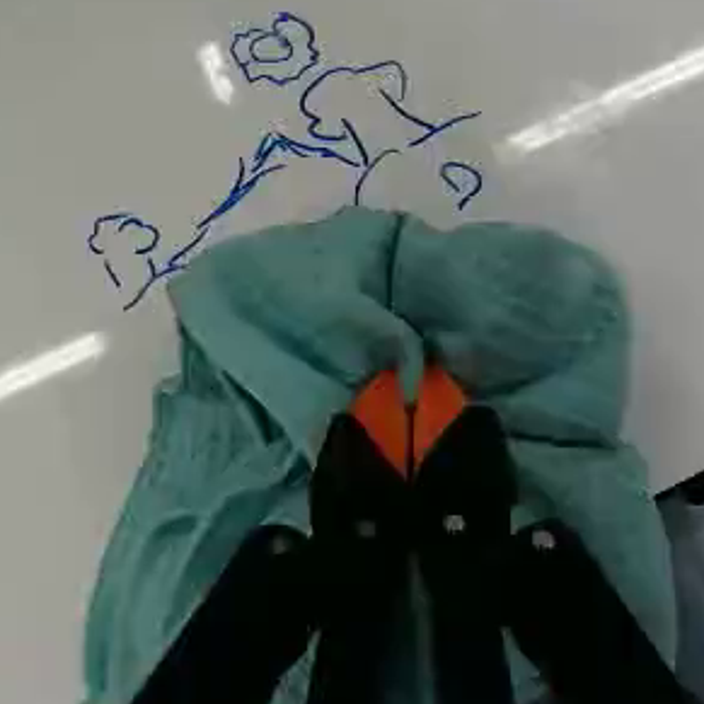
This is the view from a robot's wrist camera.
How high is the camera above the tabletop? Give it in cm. 22.1
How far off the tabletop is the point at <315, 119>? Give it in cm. 0.0
